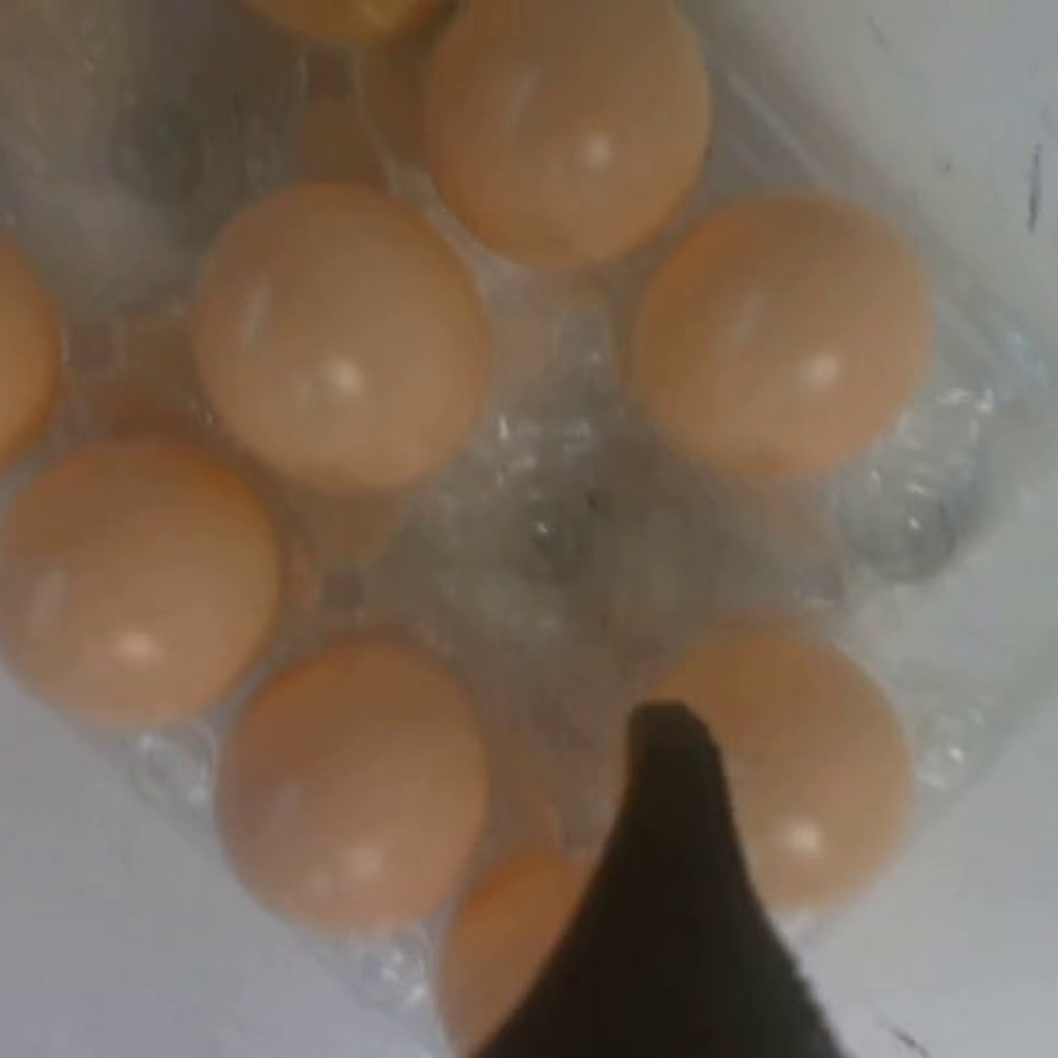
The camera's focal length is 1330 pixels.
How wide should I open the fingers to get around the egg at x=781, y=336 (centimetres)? Approximately 4.1 centimetres.
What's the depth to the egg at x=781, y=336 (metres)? That's 0.188 metres.
